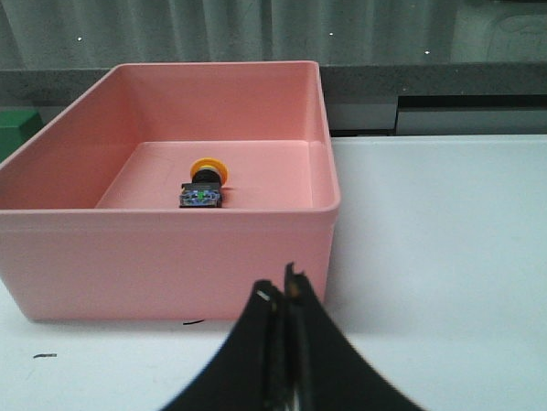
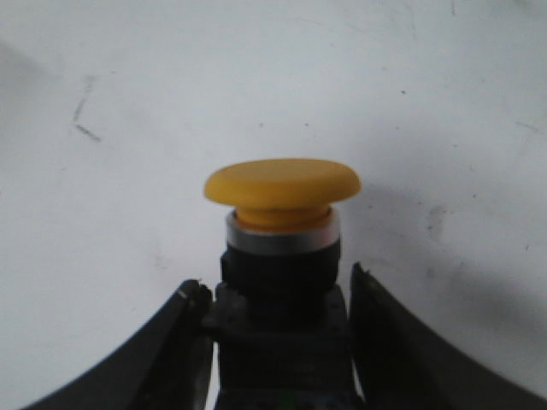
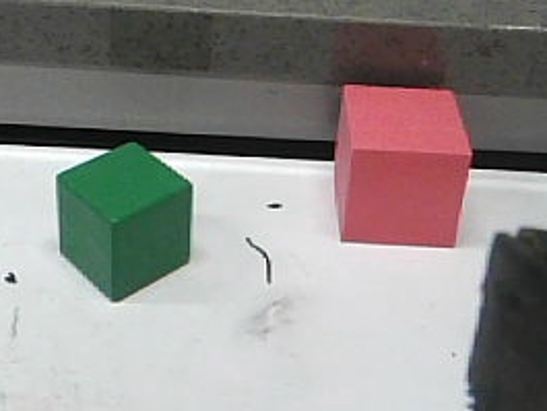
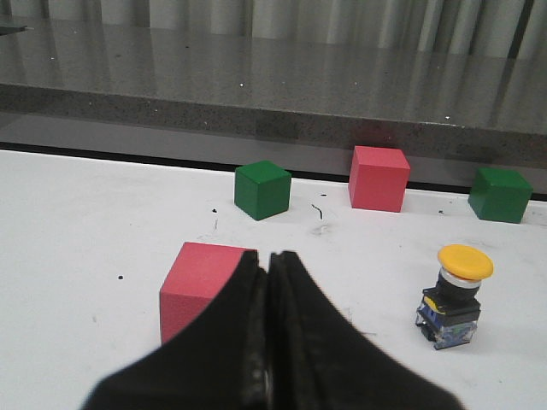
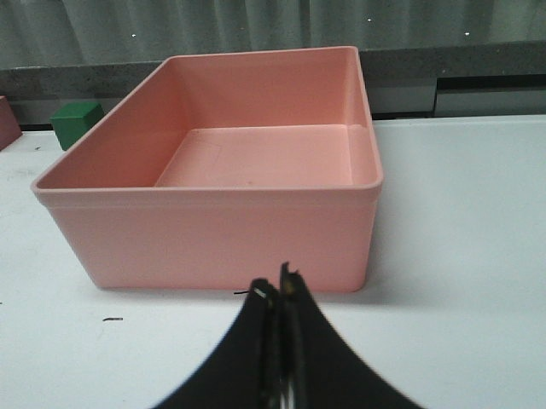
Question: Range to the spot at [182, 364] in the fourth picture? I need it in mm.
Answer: ~62 millimeters

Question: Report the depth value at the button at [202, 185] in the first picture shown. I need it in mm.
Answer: ~427 millimeters

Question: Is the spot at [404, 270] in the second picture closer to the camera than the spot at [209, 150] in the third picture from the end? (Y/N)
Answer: Y

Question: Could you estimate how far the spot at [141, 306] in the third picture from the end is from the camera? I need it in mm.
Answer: ~489 millimeters

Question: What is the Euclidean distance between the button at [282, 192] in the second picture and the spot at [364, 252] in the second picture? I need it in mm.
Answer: ~107 millimeters

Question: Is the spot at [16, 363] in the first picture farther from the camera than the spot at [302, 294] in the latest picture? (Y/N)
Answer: Y

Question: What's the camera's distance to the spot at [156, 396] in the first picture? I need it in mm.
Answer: ~283 millimeters

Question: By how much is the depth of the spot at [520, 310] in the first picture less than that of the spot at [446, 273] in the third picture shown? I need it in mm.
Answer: 192 millimeters

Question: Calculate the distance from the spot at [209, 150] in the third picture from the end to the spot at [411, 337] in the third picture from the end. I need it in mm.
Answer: ~171 millimeters

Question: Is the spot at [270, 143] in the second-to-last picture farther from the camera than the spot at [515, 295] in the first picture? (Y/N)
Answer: Y

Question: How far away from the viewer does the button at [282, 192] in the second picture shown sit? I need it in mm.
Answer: ~94 millimeters

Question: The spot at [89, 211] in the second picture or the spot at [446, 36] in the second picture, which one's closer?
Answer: the spot at [446, 36] in the second picture

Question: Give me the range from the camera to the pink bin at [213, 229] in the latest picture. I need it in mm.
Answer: ~292 millimeters

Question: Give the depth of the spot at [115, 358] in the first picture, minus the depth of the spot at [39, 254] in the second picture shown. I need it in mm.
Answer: 81 millimeters

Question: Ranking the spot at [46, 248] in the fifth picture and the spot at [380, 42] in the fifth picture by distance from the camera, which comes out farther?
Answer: the spot at [380, 42] in the fifth picture

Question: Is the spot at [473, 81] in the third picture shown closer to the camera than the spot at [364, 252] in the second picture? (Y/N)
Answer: N

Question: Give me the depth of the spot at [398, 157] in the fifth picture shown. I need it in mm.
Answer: ~487 millimeters

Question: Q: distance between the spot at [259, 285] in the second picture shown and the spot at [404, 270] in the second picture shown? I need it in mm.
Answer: ~107 millimeters

